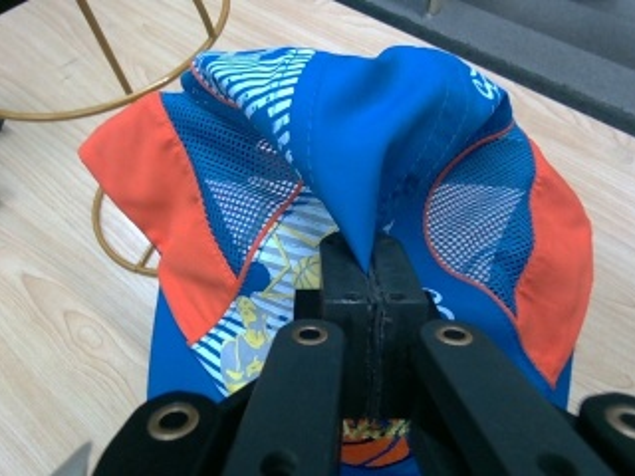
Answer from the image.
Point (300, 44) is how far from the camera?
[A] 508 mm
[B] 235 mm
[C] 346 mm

[A] 508 mm

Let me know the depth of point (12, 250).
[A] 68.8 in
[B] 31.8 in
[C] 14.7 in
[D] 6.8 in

[C] 14.7 in

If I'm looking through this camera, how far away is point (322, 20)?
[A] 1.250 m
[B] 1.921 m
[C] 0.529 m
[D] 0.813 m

[C] 0.529 m

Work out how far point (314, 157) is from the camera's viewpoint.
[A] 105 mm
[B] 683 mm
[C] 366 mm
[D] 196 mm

[A] 105 mm

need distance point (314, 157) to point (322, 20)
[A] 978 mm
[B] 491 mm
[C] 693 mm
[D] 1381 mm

[B] 491 mm

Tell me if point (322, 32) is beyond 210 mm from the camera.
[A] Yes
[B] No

[A] Yes

